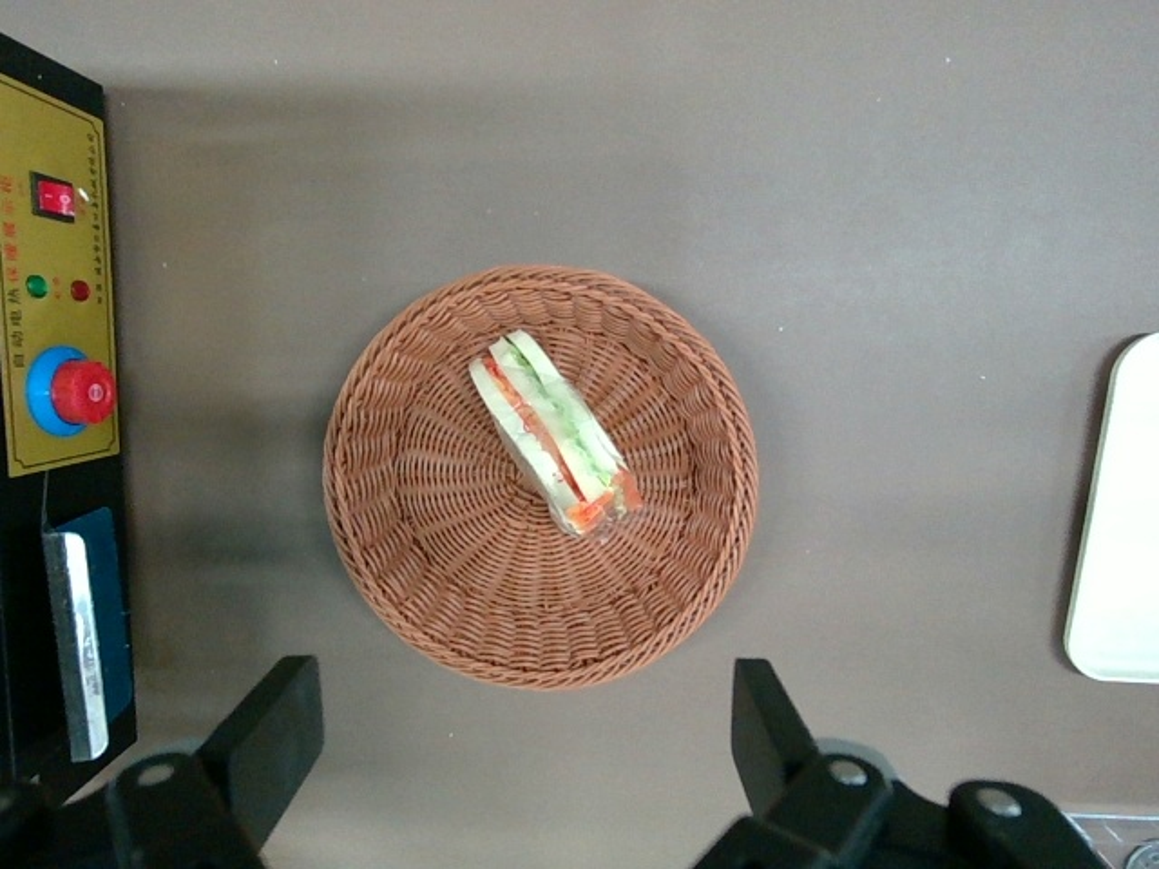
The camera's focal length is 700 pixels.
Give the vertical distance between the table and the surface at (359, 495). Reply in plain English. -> The surface at (359, 495) is 3.7 centimetres above the table.
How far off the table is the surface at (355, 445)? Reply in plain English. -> Measured up from the table, the surface at (355, 445) is at 4.2 centimetres.
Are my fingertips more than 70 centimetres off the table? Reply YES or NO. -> NO
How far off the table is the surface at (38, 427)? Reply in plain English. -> The surface at (38, 427) is 10.0 centimetres above the table.
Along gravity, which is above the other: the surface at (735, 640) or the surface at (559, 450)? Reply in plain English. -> The one that's higher is the surface at (559, 450).
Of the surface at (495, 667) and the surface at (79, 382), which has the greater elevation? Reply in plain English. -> Of the surface at (495, 667) and the surface at (79, 382), the surface at (79, 382) is higher.
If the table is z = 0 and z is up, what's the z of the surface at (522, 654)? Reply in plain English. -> The surface at (522, 654) is 3.8 centimetres above the table.
